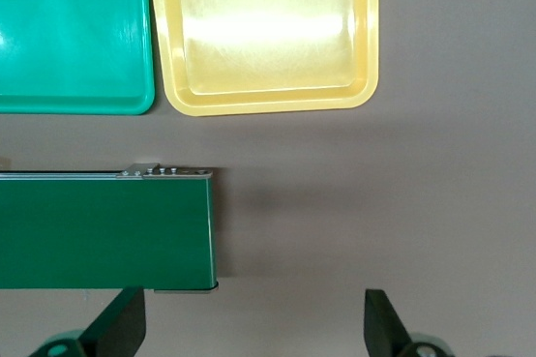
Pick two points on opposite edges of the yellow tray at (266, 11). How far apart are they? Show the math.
True span: about 26.5 cm
Edge pixels: (156, 22), (377, 22)
Apparent span = 377 - 156 = 221 px
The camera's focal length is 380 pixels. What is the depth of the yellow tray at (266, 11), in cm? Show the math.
Distance from the camera = focal length * true span / apparent span = 380 * 26.5 / 221 = 45.6 cm
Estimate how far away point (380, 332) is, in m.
0.123
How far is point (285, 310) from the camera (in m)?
0.571
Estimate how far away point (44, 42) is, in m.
0.477
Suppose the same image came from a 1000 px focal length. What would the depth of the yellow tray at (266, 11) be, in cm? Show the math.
Distance from the camera = focal length * true span / apparent span = 1000 * 26.5 / 221 = 119.9 cm
